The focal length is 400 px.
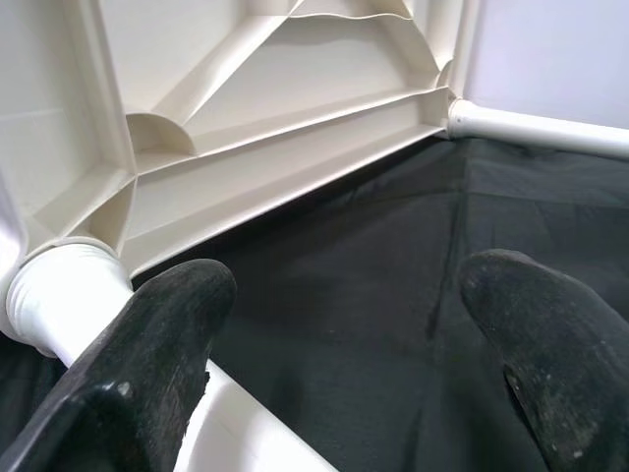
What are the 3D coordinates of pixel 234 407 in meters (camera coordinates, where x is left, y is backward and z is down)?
(0.023, -0.113, 0.051)

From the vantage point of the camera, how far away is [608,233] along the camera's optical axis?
0.32 m

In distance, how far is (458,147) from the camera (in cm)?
49.0

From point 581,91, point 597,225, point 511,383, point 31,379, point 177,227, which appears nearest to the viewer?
point 511,383

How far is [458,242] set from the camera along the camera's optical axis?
11.61 inches

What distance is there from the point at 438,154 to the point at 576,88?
249 millimetres

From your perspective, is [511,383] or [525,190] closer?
[511,383]

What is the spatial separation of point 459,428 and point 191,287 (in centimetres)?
13.9

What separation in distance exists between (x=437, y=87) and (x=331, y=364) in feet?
1.17

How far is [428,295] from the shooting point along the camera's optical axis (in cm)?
23.8

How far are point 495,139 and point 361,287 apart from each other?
1.169ft

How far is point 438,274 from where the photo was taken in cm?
25.7

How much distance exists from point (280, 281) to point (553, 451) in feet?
0.63

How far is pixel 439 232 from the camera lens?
12.05 inches

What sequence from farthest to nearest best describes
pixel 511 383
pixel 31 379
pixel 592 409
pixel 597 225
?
pixel 597 225 > pixel 31 379 > pixel 511 383 > pixel 592 409

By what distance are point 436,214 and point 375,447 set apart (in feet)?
0.71

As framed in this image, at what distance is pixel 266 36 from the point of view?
21.6cm

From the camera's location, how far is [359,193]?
36.5cm

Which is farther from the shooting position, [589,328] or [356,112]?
[356,112]

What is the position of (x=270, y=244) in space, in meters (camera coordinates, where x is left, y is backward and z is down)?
(0.030, -0.281, 0.011)

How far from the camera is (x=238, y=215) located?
0.27 metres

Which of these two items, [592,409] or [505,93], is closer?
[592,409]

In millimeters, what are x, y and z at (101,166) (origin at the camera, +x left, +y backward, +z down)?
(97, -181, -28)
